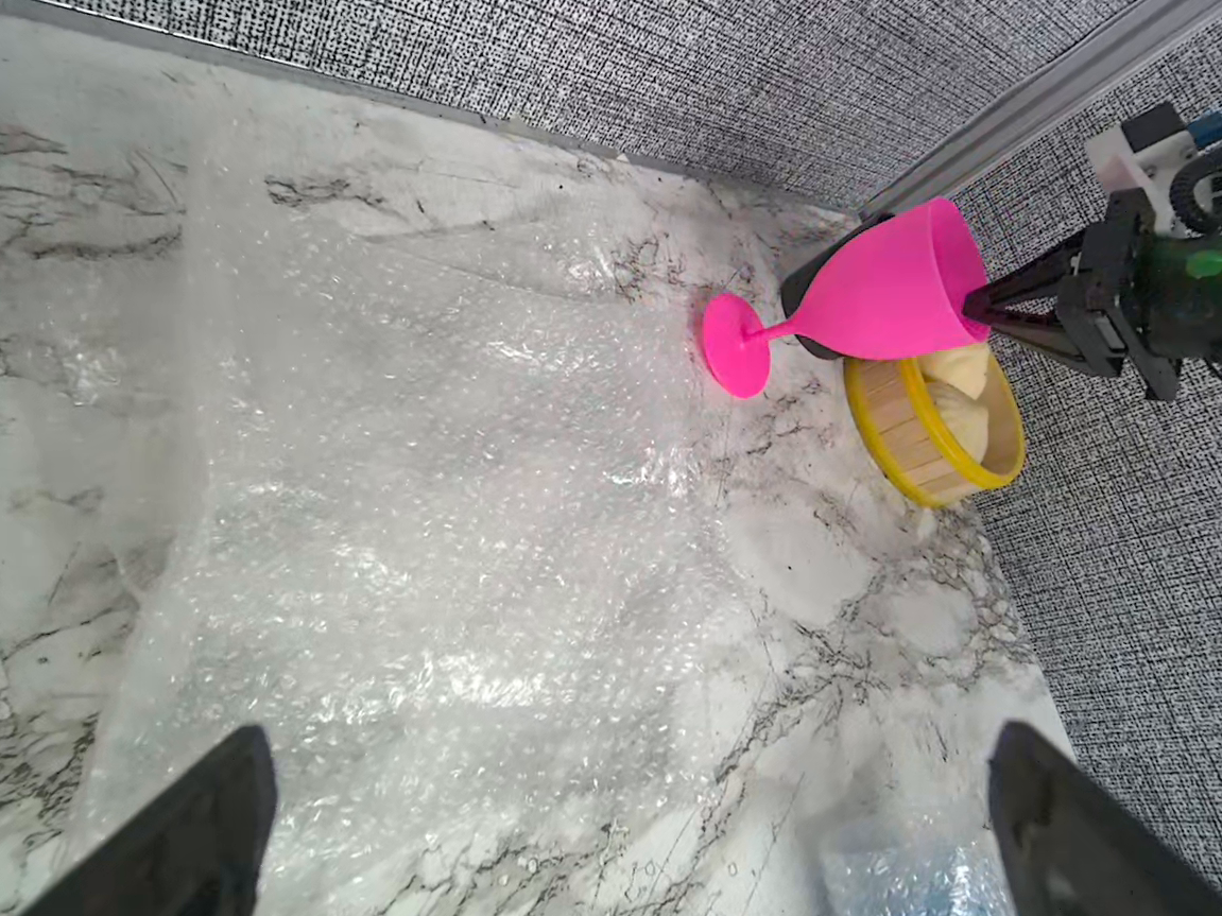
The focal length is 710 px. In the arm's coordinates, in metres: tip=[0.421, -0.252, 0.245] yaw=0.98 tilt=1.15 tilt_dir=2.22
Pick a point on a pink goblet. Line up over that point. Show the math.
Pink goblet: pixel (887, 291)
Spot straight below the gripper: (227, 812)
Offset right in the picture ≈ 0.261 m
Offset up in the picture ≈ 0.248 m
Picture right, in the arm's axes = (cos(yaw), sin(yaw)) = (cos(0.98), sin(0.98)) = (0.557, 0.830)
Picture up, in the arm's axes = (-sin(yaw), cos(yaw)) = (-0.830, 0.557)
Move = offset right × picture right + offset up × picture up = 0.261 × (0.557, 0.830) + 0.248 × (-0.830, 0.557) = (-0.060, 0.355) m
New position = tip + move = (0.421, -0.252) + (-0.060, 0.355) = (0.361, 0.103) m
Length of the move = √((-0.060)² + 0.355²) = 0.360 m
Lined up to begin with (within 0.02 m)? 0.360 ≥ 0.02, so no
